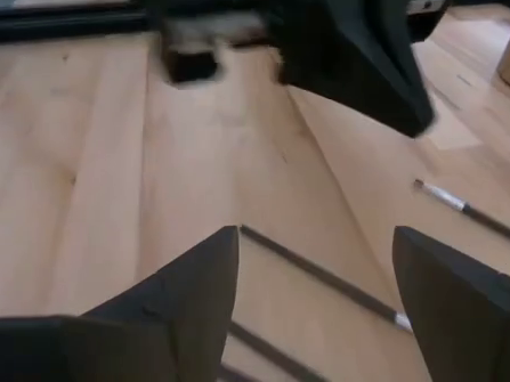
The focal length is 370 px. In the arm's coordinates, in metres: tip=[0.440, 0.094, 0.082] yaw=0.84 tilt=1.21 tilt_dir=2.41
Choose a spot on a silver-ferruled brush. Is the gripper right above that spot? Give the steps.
Silver-ferruled brush: at (506, 232)
Where the gripper would land: (308, 373)
Gap right in the image ≈ 0.131 m
Gap up in the image ≈ 0.086 m
Image right, in the arm's axes = (cos(yaw), sin(yaw)) = (cos(0.84), sin(0.84)) = (0.667, 0.745)
Image up, in the arm's axes = (-sin(yaw), cos(yaw)) = (-0.745, 0.667)
Move = gap right × image right + gap up × image up = 0.131 × (0.667, 0.745) + 0.086 × (-0.745, 0.667) = (0.023, 0.155) m
Goal = tip + move = (0.440, 0.094) + (0.023, 0.155) = (0.463, 0.249) m
Length of the move = √(0.023² + 0.155²) = 0.157 m
Lined up (within 0.02 m)? 0.157 ≥ 0.02, so no
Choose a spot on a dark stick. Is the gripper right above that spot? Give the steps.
Dark stick: at (310, 269)
Where the gripper would land: (308, 373)
Gap right in the image ≈ 0.004 m
Gap up in the image ≈ 0.057 m
Image right, in the arm's axes = (cos(yaw), sin(yaw)) = (cos(0.84), sin(0.84)) = (0.667, 0.745)
Image up, in the arm's axes = (-sin(yaw), cos(yaw)) = (-0.745, 0.667)
Move = gap right × image right + gap up × image up = 0.004 × (0.667, 0.745) + 0.057 × (-0.745, 0.667) = (-0.040, 0.041) m
Goal = tip + move = (0.440, 0.094) + (-0.040, 0.041) = (0.400, 0.135) m
Length of the move = √((-0.040)² + 0.041²) = 0.057 m
Lined up (within 0.02 m)? 0.057 ≥ 0.02, so no
